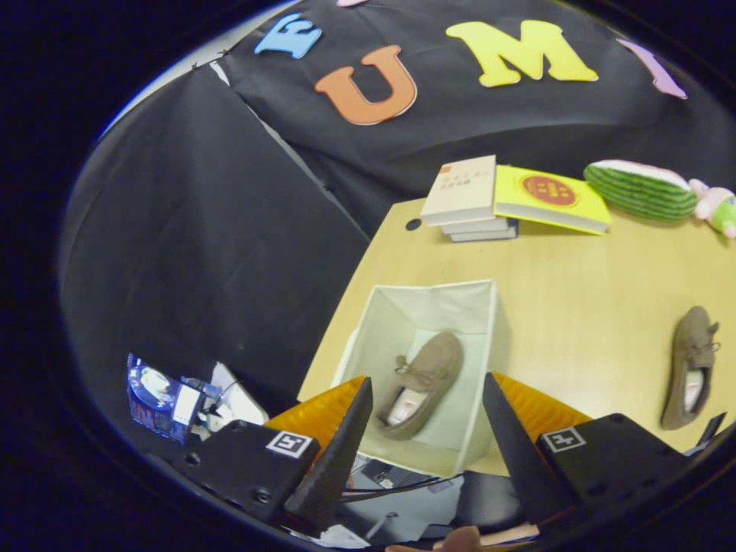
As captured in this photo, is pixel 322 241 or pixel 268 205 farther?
pixel 322 241

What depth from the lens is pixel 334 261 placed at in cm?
115.7

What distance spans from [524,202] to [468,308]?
0.955 feet

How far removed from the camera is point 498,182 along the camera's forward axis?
472 mm

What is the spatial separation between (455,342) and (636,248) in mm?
448

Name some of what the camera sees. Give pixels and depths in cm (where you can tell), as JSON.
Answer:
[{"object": "yellow book", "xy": [550, 201], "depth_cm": 39.7}, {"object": "watermelon-slice plush", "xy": [642, 189]}, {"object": "storage box", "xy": [488, 323]}, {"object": "blue package", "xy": [159, 399]}]

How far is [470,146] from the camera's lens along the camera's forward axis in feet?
1.971

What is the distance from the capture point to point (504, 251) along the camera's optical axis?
48.9 centimetres

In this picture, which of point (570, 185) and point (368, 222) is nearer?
point (570, 185)

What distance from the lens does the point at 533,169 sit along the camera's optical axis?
55.2 centimetres

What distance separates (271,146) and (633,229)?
1219 mm

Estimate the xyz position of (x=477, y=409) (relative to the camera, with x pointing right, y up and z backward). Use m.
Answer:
(0.097, -0.147, -0.191)

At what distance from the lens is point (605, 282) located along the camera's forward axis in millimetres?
302

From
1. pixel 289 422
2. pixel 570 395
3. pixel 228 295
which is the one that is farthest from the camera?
pixel 228 295

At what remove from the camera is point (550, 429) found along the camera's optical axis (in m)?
0.062

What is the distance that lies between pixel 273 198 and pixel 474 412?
1.015 metres

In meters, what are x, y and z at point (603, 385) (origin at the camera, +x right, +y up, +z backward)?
(0.332, -0.188, -0.209)

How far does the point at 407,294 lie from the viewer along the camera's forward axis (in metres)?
0.369
